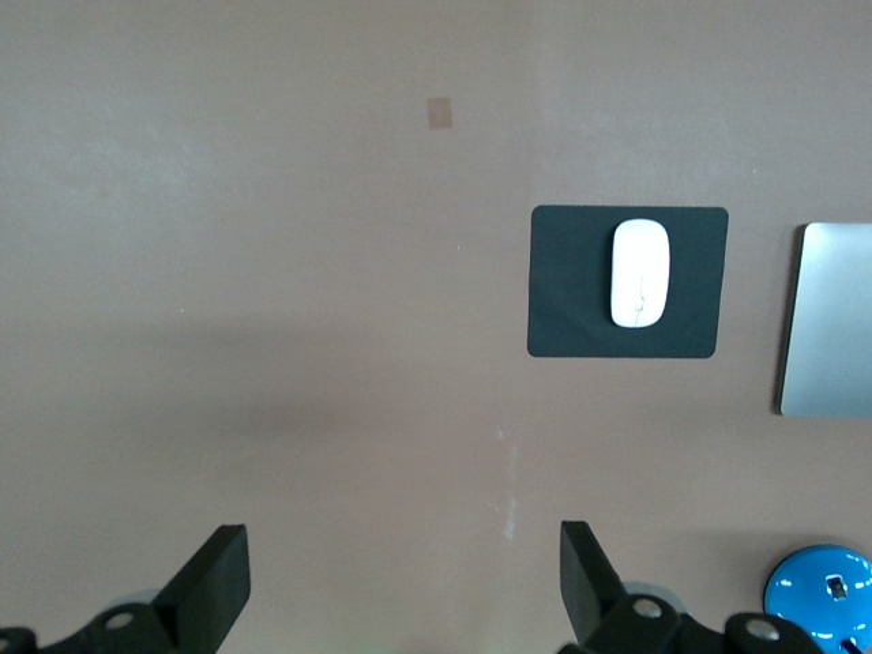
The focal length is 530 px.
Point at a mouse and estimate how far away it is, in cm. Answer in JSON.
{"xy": [641, 248], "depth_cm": 54.7}
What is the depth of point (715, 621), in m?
0.637
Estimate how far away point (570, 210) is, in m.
0.551
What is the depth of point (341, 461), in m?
0.603
